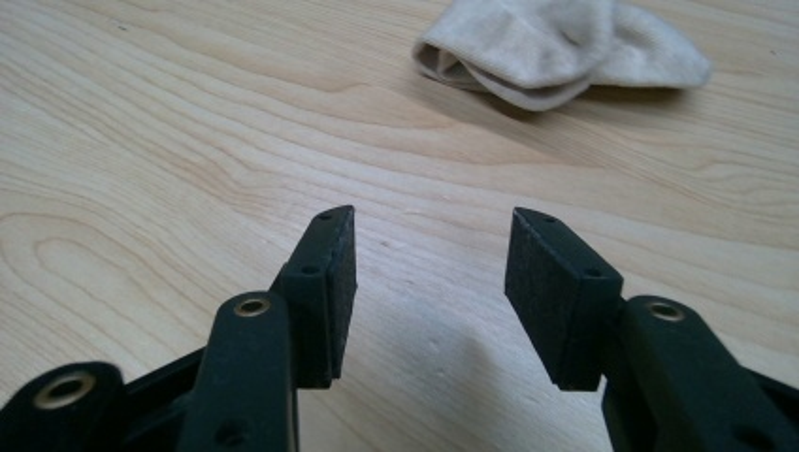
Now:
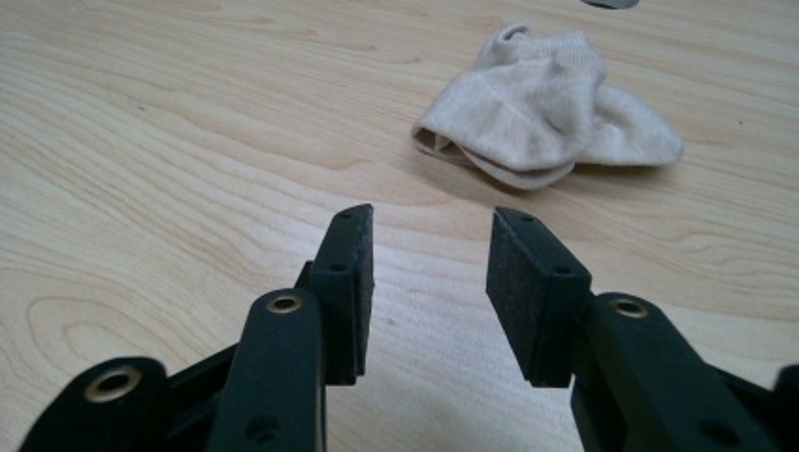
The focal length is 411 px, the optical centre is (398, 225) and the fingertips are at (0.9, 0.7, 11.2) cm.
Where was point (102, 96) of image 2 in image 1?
[81, 16]
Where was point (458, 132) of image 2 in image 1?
[464, 47]
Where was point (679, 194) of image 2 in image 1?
[702, 123]
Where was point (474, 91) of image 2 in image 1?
[483, 4]
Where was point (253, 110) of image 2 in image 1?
[243, 32]
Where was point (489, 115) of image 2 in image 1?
[498, 28]
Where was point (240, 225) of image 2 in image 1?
[226, 145]
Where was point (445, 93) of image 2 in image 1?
[451, 7]
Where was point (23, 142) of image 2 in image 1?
out of view
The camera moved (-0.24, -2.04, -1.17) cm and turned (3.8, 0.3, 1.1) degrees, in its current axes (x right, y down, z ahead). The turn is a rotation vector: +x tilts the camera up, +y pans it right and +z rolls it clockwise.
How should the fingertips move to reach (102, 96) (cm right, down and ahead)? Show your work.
Same point in image 1: (81, 16)
Lens distortion: small
Without the rotation = (81, 16) rotated by (-3.8, -0.3, -1.1) degrees = (84, 54)
Parallax in y = 54 − 96 = -42 px
Pixels from centre = 54 − 225 = -171 px
Depth = (focal length × move down − pixels from centre × move ahead) ÷ parallax = (411 × (-2.04) − (-171) × (-1.17)) ÷ (-42) = (-838.44 − 200.07) ÷ (-42) = -1038.51 ÷ (-42) = 24.7 cm
Right of the camera ≈ -18.0 cm
Down from the camera ≈ -7.9 cm
From the fingertips = (right, down, depth) − fingertips = (-18.0, -7.9, 24.7) − (0.9, 0.7, 11.2) = (-18.9, -8.6, 13.5) cm
Is that point where the fingertips would close? no
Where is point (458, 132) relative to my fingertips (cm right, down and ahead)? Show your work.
Same point in image 1: (464, 47)
Lens distortion: small
Without the rotation = (464, 47) rotated by (-3.8, -0.3, -1.1) degrees = (457, 77)
Parallax in y = 77 − 132 = -55 px
Pixels from centre = 77 − 225 = -148 px
Depth = (focal length × move down − pixels from centre × move ahead) ÷ parallax = (411 × (-2.04) − (-148) × (-1.17)) ÷ (-55) = (-838.44 − 173.16) ÷ (-55) = -1011.6 ÷ (-55) = 18.4 cm
Right of the camera = (x − centre x) × depth ÷ focal length = (458 − 398) × 18.4 ÷ 411 = 2.7 cm
Down from the camera = (y − centre y) × depth ÷ focal length = (132 − 225) × 18.4 ÷ 411 = -4.2 cm
From the fingertips = (right, down, depth) − fingertips = (2.7, -4.2, 18.4) − (0.9, 0.7, 11.2) = (1.8, -4.9, 7.2) cm
Is that point where the fingertips would close? no
